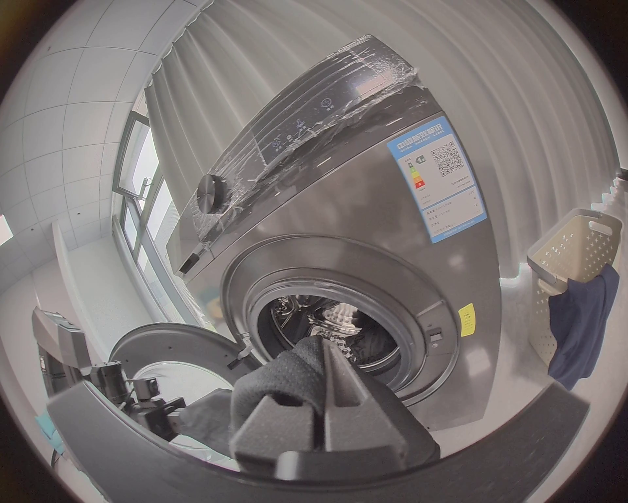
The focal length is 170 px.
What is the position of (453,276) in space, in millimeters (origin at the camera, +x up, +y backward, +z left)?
(-29, -156, -155)

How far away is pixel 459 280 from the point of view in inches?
6.06

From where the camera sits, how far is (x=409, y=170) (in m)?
0.139

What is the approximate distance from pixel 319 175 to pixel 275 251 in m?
0.119

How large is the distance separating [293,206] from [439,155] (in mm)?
162

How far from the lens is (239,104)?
0.648 metres

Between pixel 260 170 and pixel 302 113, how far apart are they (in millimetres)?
79

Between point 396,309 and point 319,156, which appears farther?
point 396,309

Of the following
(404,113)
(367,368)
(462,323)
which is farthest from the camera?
(367,368)

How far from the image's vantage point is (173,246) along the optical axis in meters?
0.329

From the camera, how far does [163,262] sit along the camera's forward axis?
6.552 feet

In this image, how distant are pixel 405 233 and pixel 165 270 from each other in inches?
117.74

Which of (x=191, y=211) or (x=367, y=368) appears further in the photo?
(x=367, y=368)

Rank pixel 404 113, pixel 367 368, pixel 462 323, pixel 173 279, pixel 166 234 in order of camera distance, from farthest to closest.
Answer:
pixel 173 279
pixel 166 234
pixel 367 368
pixel 462 323
pixel 404 113

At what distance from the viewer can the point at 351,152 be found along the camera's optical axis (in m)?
0.151

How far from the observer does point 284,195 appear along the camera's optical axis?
0.190 m

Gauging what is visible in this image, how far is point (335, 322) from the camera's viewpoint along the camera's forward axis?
636 millimetres

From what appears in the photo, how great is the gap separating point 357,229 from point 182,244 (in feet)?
1.138

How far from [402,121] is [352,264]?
0.163m

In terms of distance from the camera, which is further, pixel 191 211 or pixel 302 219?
pixel 191 211

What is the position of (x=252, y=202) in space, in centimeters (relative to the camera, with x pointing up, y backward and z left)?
(6.3, -20.6, 8.1)

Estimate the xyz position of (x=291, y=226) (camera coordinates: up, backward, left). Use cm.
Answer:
(3.0, -20.4, 2.9)

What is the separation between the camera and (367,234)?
0.580ft
